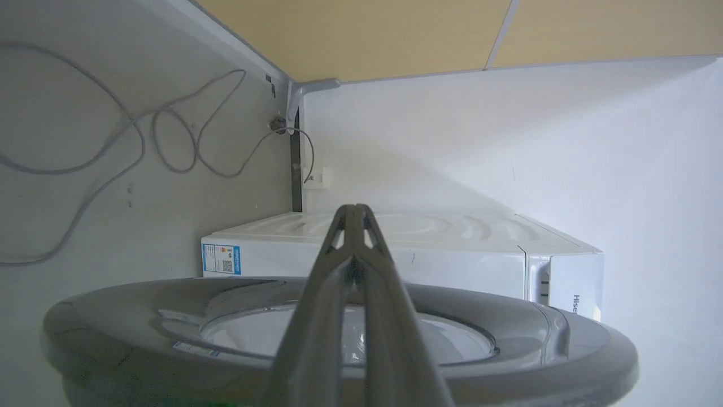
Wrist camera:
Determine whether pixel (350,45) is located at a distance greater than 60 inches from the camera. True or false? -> false
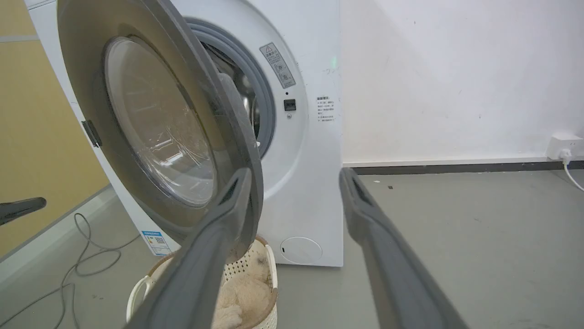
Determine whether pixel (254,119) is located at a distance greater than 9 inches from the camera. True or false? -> true
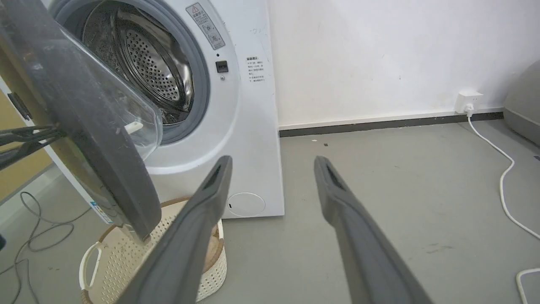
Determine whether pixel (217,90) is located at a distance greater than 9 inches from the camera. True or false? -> true
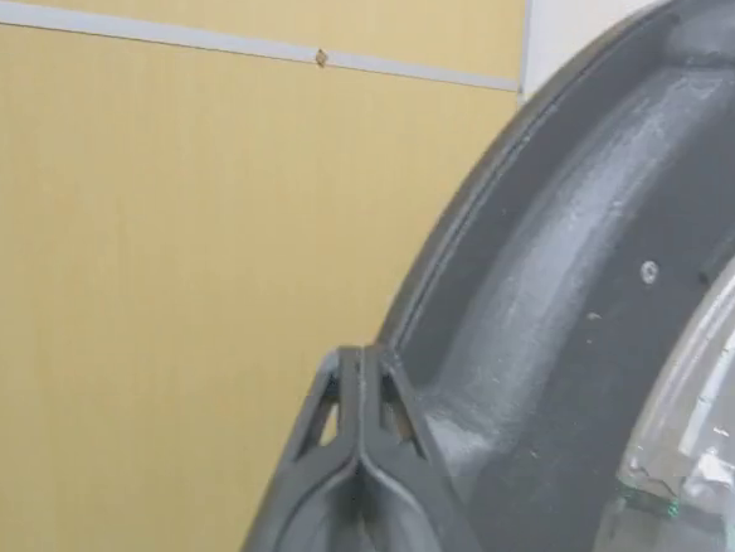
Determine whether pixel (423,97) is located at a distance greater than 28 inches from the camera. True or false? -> true
